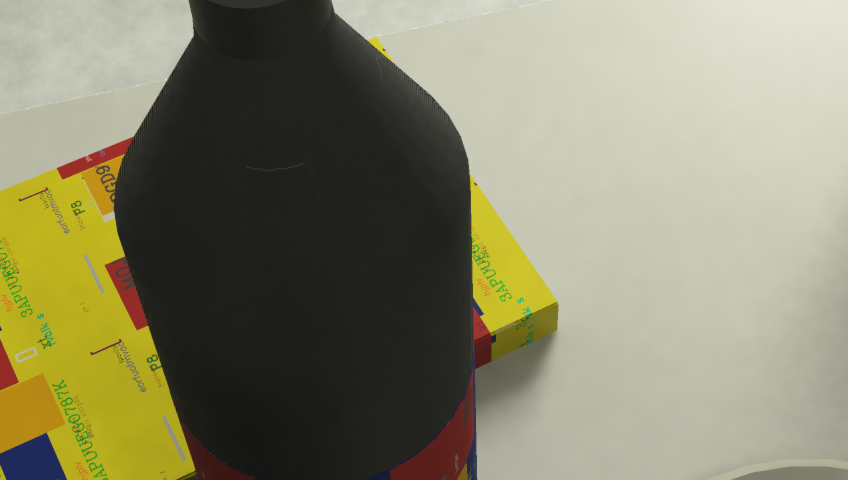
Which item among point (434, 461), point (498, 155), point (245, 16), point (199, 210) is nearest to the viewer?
point (245, 16)

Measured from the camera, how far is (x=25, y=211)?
26.11 inches

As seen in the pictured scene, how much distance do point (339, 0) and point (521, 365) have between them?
1.131 metres

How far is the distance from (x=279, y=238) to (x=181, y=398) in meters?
0.086

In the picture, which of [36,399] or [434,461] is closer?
[434,461]

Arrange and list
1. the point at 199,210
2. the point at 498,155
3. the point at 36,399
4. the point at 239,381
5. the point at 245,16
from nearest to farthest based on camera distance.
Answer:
the point at 245,16 < the point at 199,210 < the point at 239,381 < the point at 36,399 < the point at 498,155

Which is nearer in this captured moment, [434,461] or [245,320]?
[245,320]

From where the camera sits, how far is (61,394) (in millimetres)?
613

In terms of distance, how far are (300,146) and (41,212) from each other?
33.6 cm

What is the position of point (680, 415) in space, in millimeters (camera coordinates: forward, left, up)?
(620, -98, -67)

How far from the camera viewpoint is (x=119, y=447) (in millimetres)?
599

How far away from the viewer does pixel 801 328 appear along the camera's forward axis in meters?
0.641

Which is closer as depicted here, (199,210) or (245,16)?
(245,16)

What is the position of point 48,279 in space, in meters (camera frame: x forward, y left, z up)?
(0.643, 0.149, -0.016)

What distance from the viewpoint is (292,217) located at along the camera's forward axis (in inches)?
14.17

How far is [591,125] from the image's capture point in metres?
0.704

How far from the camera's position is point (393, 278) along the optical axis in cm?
37.5

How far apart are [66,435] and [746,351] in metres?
0.263

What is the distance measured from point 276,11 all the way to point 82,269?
1.114 ft

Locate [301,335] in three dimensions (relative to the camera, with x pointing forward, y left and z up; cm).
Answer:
(37.4, 2.8, -2.2)

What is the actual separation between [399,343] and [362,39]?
75mm

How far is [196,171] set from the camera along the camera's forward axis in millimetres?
361

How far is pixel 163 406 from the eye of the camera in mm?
608
